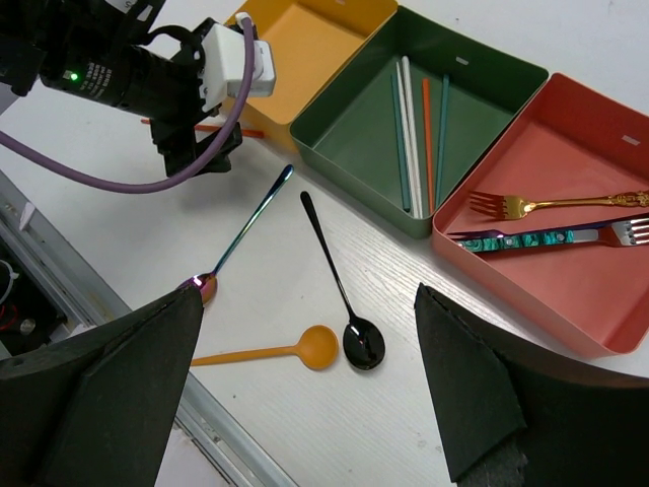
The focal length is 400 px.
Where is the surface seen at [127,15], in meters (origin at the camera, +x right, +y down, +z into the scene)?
(-0.143, -0.169, 0.284)

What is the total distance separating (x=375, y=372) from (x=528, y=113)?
11.79 inches

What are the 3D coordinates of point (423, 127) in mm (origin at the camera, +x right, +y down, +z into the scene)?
(114, -141, 457)

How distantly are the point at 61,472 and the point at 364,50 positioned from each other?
46.9 centimetres

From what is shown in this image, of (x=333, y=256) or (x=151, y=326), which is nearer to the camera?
(x=151, y=326)

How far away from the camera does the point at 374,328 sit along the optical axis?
15.07 inches

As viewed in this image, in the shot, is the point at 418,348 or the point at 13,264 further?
the point at 13,264

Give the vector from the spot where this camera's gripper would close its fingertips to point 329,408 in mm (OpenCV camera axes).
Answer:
(10, 134, 227)

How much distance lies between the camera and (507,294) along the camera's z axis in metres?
0.357

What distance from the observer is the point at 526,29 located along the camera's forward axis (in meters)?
0.476

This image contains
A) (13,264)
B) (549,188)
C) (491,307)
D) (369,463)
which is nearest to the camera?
(369,463)

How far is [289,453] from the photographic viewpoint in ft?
1.209

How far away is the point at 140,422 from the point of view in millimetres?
100

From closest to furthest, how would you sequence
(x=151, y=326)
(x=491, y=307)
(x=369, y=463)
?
(x=151, y=326)
(x=369, y=463)
(x=491, y=307)

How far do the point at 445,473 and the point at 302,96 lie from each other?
44.4 cm

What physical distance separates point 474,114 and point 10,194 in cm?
63.9

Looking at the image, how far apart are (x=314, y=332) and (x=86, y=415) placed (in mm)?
323

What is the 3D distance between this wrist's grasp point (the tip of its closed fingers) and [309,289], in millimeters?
271

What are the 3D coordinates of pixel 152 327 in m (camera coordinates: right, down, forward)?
(-0.046, 0.021, 0.106)

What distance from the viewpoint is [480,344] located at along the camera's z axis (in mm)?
89

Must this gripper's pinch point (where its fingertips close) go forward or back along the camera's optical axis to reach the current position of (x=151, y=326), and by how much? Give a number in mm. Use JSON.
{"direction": "back", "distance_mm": 44}

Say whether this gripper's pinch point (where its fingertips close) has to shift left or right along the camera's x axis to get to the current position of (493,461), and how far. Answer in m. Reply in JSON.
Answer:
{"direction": "right", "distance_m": 0.041}

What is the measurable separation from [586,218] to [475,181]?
0.377ft

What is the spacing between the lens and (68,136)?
0.572 m

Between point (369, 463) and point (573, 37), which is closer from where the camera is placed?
point (369, 463)

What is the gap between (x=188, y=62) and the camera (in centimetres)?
35.8

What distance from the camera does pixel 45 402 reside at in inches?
2.58
